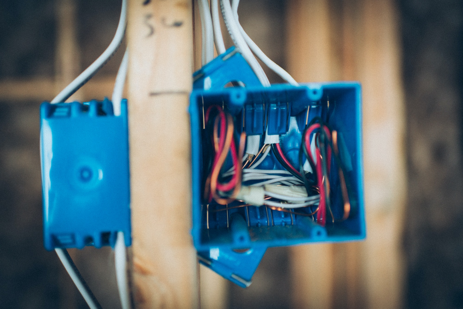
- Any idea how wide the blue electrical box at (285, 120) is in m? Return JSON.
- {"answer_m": 0.106}
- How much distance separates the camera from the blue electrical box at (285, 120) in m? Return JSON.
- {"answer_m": 0.188}
